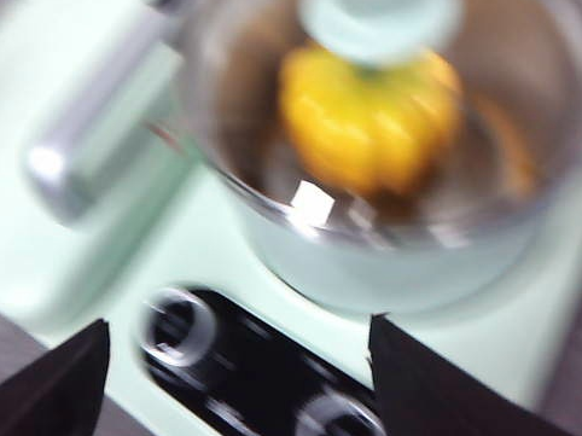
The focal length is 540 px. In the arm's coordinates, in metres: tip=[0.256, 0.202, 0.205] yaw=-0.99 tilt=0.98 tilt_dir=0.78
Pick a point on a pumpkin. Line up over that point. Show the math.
Pumpkin: at (371, 120)
Where the gripper would land: (313, 430)
Error right in the image ≈ 0.039 m
Error up in the image ≈ 0.119 m
Image right, in the arm's axes = (cos(yaw), sin(yaw)) = (cos(-0.99), sin(-0.99)) = (0.549, -0.836)
Image up, in the arm's axes = (-sin(yaw), cos(yaw)) = (0.836, 0.549)
Move = error right × image right + error up × image up = 0.039 × (0.549, -0.836) + 0.119 × (0.836, 0.549) = (0.121, 0.033) m
Target = tip + move = (0.256, 0.202) + (0.121, 0.033) = (0.377, 0.235) m
Length of the move = √(0.121² + 0.033²) = 0.125 m
Lined up to begin with (within 0.02 m)? 0.125 ≥ 0.02, so no
